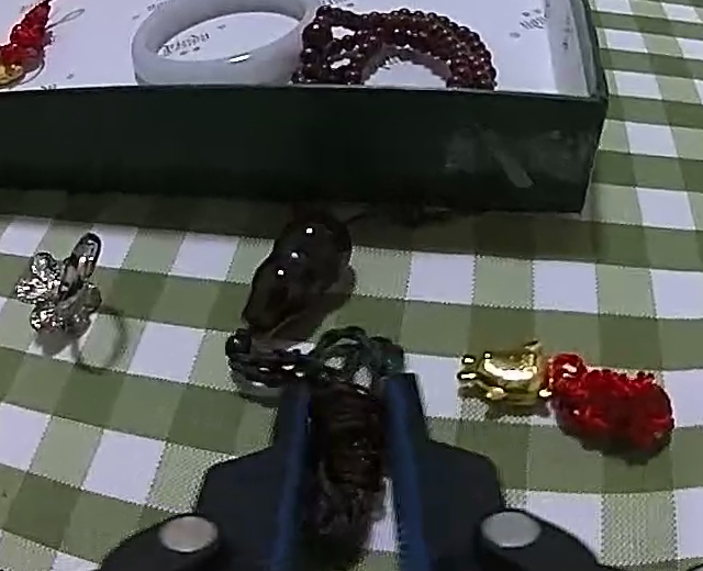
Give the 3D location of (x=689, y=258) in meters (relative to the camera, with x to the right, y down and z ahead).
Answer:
(0.082, -0.005, 0.148)

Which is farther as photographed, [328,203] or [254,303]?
[328,203]

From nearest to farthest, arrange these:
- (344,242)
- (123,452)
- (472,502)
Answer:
(472,502) < (123,452) < (344,242)

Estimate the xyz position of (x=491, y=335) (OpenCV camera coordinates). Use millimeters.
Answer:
(30, 11, 140)

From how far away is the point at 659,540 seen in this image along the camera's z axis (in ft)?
0.351

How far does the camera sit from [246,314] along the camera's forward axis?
0.143m

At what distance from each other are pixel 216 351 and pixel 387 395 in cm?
4.5

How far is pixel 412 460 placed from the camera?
0.096 metres

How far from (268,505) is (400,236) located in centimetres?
8.6

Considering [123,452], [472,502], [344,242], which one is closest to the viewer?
[472,502]

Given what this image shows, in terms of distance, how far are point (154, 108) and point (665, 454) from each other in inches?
5.27

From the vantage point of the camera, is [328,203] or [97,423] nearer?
[97,423]

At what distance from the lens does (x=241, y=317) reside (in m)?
0.146

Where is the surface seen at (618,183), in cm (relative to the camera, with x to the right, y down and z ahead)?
(7.0, -2.6, 16.6)

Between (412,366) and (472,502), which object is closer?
(472,502)

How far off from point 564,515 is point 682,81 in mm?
152

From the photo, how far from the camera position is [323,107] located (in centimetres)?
14.2

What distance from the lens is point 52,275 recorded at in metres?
0.145

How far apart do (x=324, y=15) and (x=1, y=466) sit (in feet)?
0.501

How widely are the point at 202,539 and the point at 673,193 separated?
0.475ft

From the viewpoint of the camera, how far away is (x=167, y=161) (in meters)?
0.164

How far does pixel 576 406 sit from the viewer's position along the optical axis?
121 millimetres

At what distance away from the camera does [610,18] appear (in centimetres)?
22.3
